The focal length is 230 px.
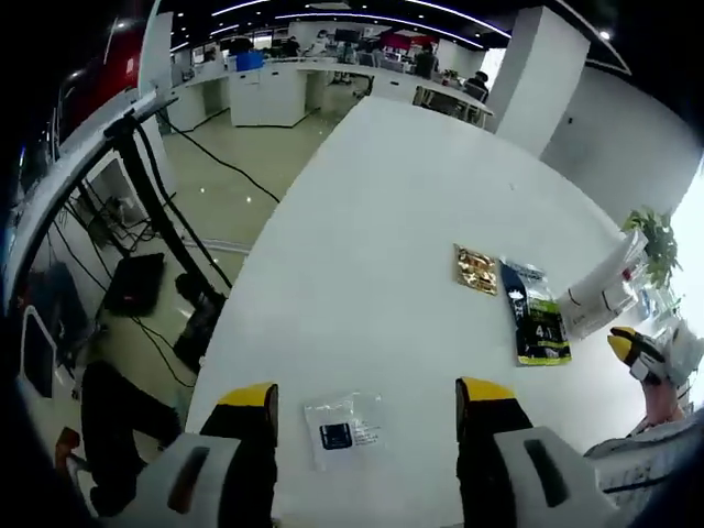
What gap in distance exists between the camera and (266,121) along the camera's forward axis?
202.0cm

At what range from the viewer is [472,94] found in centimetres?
224.7

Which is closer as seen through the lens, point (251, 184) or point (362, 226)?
point (362, 226)

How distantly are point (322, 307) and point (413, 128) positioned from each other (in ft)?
1.914

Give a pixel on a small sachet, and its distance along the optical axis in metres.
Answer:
(344, 429), 0.153 metres

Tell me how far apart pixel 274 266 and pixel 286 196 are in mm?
119

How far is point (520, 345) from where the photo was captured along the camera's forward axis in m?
0.212

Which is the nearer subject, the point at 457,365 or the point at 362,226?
the point at 457,365

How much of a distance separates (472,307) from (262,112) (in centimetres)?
280.7

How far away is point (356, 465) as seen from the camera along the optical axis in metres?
0.137

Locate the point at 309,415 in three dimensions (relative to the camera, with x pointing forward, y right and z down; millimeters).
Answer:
(155, -41, 106)

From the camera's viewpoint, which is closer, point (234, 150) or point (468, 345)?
point (468, 345)

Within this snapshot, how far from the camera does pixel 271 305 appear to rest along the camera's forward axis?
0.661ft

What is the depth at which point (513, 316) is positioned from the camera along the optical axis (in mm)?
238

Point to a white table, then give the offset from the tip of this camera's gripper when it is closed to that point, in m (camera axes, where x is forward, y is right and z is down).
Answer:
[374, 221], offset (0.160, 0.018, -0.121)

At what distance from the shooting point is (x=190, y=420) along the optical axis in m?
0.127

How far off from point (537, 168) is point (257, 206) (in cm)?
153.6

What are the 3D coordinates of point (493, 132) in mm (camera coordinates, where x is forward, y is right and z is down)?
(1964, 1503, -1674)

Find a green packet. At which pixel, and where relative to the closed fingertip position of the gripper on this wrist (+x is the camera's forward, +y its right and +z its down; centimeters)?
[538,314], offset (11.6, 23.6, -0.3)

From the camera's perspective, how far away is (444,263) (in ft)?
0.867
